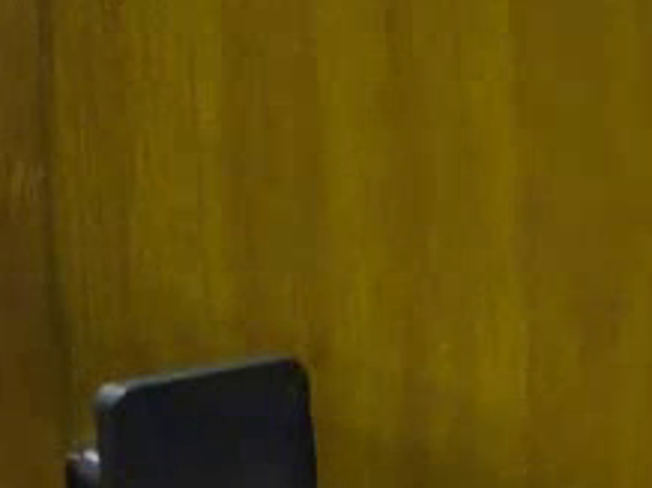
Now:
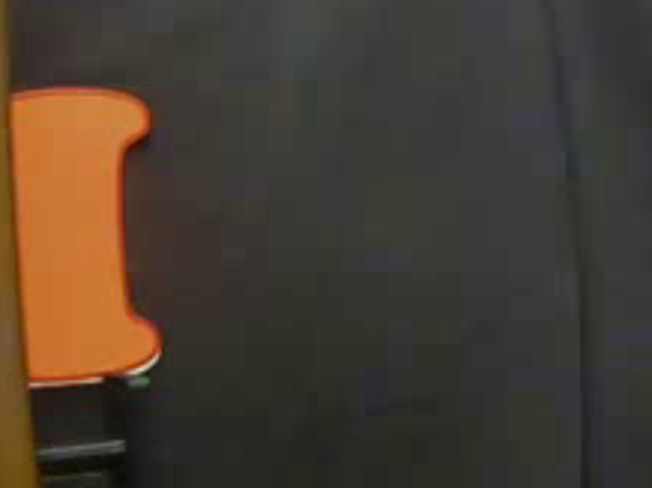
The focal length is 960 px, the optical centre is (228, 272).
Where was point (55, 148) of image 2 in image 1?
hidden
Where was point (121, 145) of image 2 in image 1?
out of view
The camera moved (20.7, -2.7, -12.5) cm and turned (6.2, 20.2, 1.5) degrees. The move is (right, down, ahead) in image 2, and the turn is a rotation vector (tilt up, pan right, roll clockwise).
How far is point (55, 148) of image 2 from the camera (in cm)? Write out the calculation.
Same point in image 1: hidden, so can't triangulate
Depth ≈ 90.0 cm
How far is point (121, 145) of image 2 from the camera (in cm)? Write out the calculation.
Same point in image 1: out of view, so can't triangulate
Depth ≈ 92.0 cm
